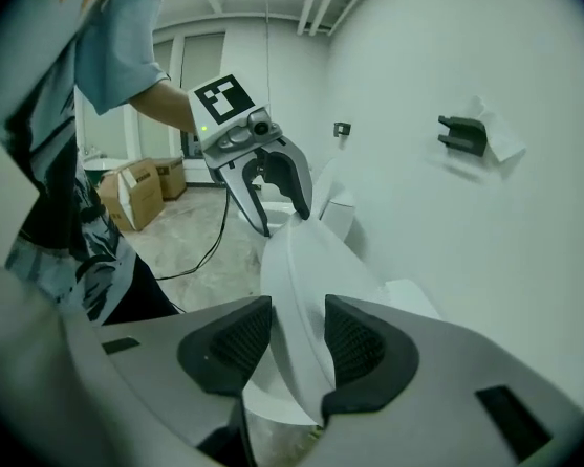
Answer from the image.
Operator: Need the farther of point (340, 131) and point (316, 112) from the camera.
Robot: Point (316, 112).
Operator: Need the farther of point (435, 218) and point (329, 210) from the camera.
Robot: Point (329, 210).
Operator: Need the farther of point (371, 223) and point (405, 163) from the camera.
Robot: Point (371, 223).
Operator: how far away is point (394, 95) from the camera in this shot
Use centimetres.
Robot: 61.2 centimeters.
